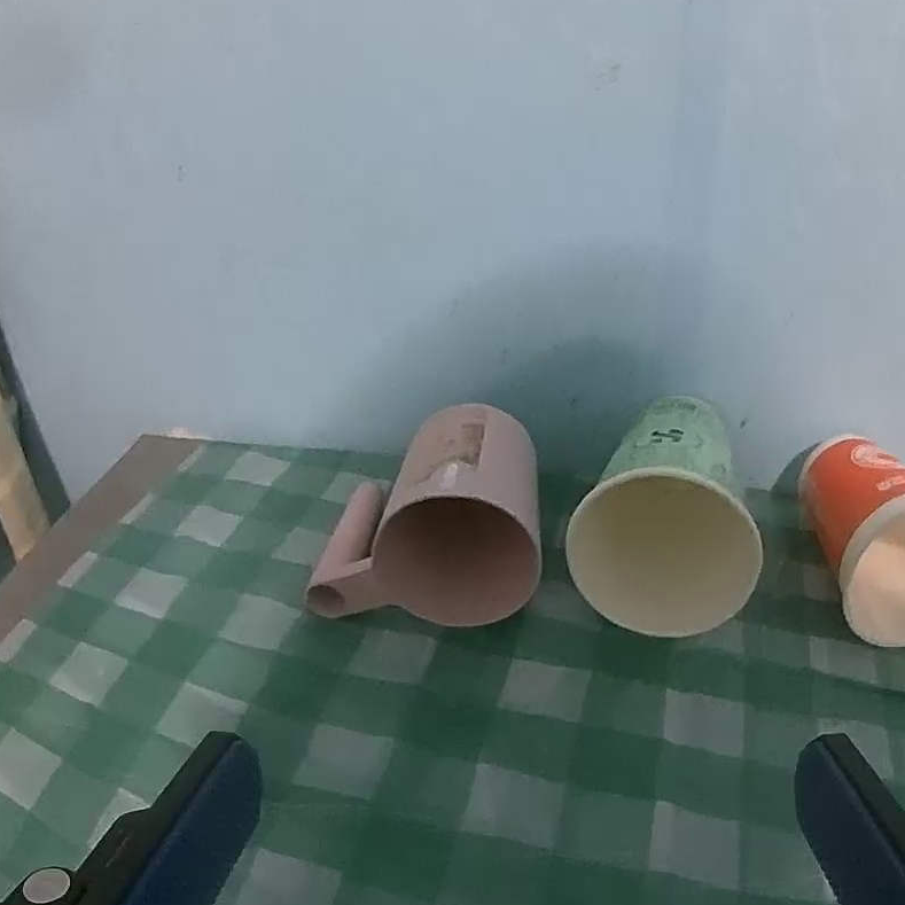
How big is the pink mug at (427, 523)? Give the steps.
True span ≈ 10.3 cm
Edges: (420, 618), (436, 413)
Span in the image = √((436 - 420)² + (618 - 413)²) = 206 px
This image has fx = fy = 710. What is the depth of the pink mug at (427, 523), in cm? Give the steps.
Depth = focal length × true span / span in the image = 710 × 10.3 / 206 = 35.5 cm
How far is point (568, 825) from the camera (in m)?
0.25
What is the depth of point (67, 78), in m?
0.31
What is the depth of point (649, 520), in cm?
32.4
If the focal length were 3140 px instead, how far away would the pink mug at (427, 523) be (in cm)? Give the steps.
Depth = focal length × true span / span in the image = 3140 × 10.3 / 206 = 157.0 cm
